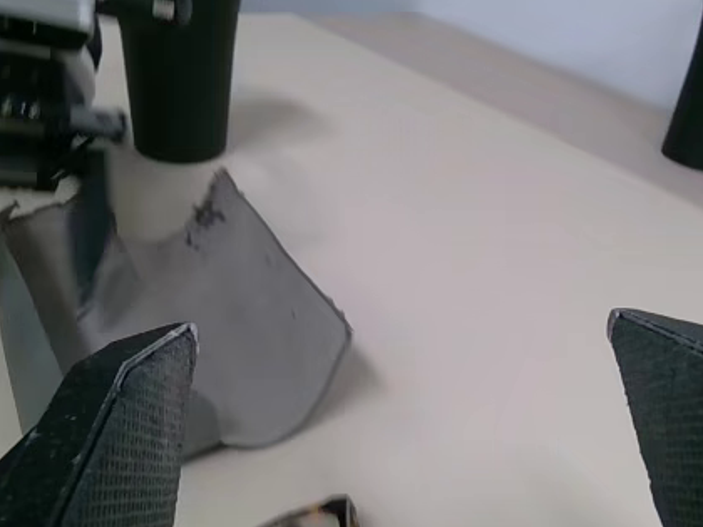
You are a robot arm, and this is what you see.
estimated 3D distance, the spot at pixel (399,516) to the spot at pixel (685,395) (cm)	15.0
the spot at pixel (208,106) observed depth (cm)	41.5
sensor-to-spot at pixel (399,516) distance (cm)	21.2
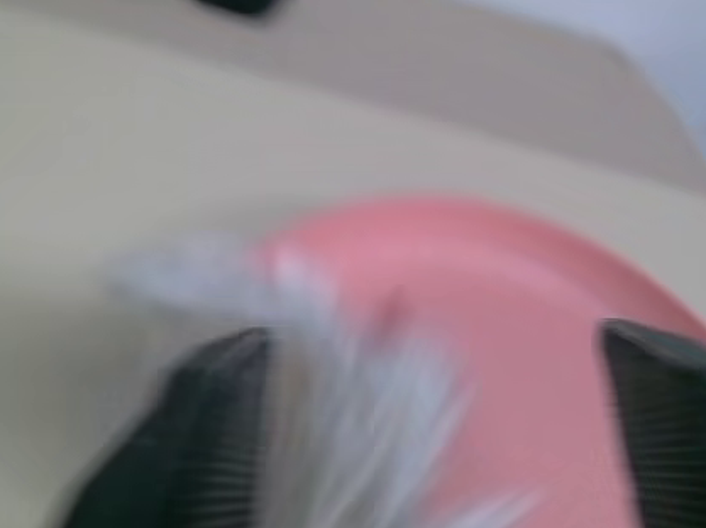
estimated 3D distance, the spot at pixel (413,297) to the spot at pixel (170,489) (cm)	19.2
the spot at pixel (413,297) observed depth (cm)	25.0
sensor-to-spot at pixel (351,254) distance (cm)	24.7
